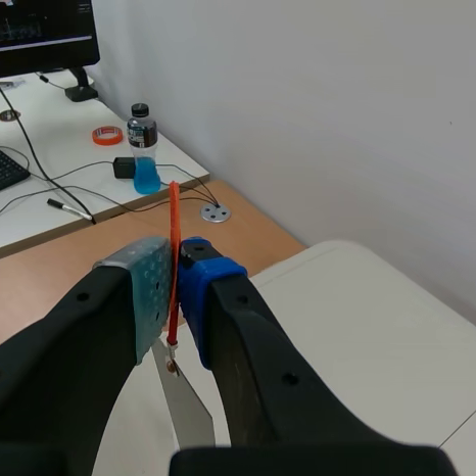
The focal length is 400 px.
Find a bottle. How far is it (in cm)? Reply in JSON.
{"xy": [142, 127], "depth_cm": 90.3}
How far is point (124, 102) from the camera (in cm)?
142.0
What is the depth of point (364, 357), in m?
0.452
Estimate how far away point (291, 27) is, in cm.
70.3
